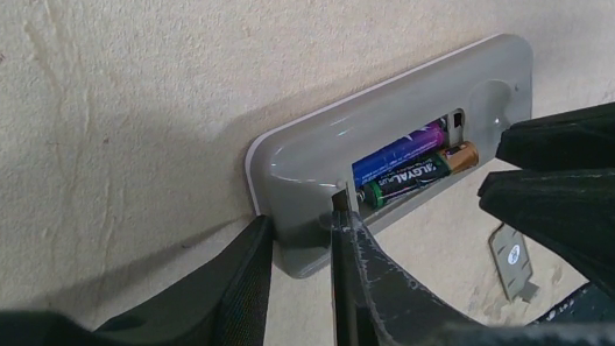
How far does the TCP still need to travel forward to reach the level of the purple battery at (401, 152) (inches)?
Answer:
approx. 1 in
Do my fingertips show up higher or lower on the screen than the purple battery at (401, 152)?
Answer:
lower
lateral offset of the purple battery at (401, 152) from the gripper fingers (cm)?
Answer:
right by 3 cm
